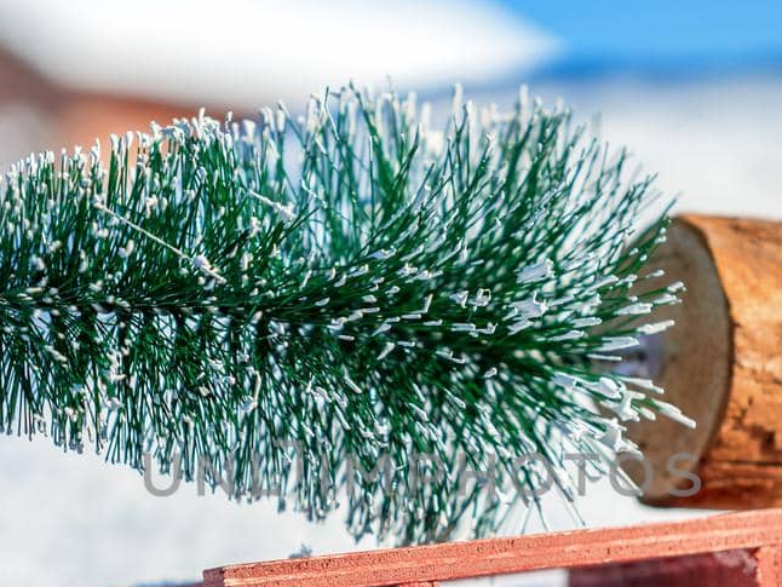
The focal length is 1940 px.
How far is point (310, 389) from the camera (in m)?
0.176
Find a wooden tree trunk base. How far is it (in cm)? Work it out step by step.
Position in the image: (752, 364)
Edge pixels: (732, 507), (771, 222)
Size in pixels = sqrt((771 - 732)^2 + (507 - 222)^2) = 288 px
True size ≈ 2.8 cm
Depth = focal length * true size / size in pixels = 1940 * 2.8 / 288 = 18.9 cm
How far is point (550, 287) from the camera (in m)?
0.179
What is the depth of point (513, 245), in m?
0.178
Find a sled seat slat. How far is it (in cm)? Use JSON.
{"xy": [550, 548], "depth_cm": 17.0}
